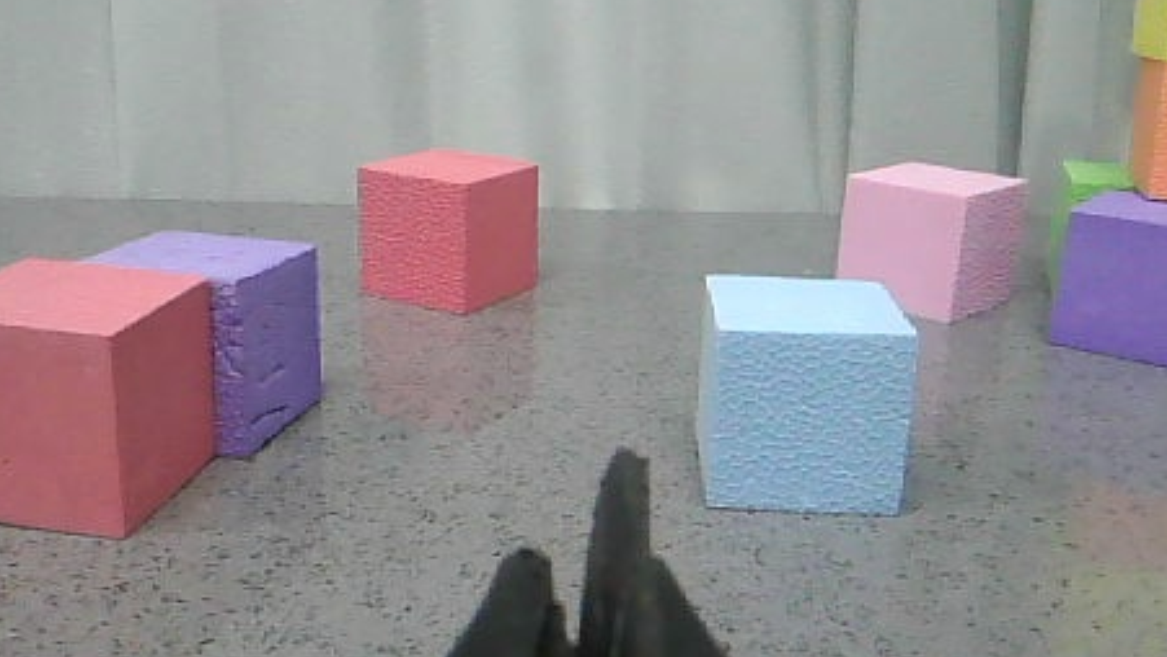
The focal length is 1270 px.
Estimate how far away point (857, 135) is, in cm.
79.1
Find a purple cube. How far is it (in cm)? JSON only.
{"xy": [239, 334], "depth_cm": 40.3}
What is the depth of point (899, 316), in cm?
38.9
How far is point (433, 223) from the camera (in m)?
0.568
